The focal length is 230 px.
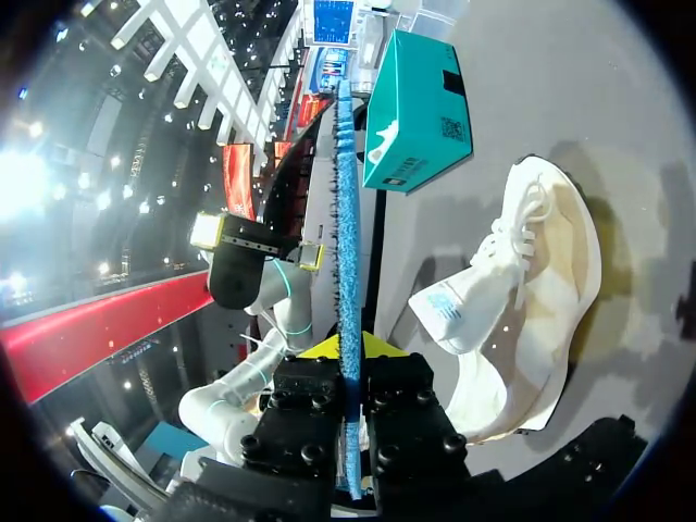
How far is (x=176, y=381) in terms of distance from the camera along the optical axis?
4013mm

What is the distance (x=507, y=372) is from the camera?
127 millimetres

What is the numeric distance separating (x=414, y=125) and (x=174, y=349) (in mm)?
6614

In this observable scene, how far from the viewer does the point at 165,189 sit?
12.346ft

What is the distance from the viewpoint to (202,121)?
4.393 meters

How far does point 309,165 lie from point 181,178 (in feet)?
13.152

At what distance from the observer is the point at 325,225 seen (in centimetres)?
255.5

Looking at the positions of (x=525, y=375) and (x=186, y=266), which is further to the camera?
(x=186, y=266)

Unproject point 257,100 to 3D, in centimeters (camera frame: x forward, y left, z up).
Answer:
(572.9, 302.7, 473.9)

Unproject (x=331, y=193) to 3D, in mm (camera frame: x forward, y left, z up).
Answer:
(2530, 244, 644)

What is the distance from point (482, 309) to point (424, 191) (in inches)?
18.17

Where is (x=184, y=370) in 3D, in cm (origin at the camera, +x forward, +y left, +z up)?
(439.4, 458.8, -326.7)

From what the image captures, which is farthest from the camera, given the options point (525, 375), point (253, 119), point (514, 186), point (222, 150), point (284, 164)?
point (253, 119)

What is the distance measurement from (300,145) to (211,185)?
14.276ft

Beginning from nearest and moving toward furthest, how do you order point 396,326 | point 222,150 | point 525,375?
point 525,375
point 396,326
point 222,150

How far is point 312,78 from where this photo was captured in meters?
5.497

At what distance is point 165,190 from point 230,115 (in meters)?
3.050

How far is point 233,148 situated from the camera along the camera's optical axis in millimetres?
5523

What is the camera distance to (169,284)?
3.903m

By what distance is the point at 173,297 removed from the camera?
403.6 cm

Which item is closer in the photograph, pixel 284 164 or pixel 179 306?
pixel 284 164

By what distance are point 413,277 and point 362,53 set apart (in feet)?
19.136
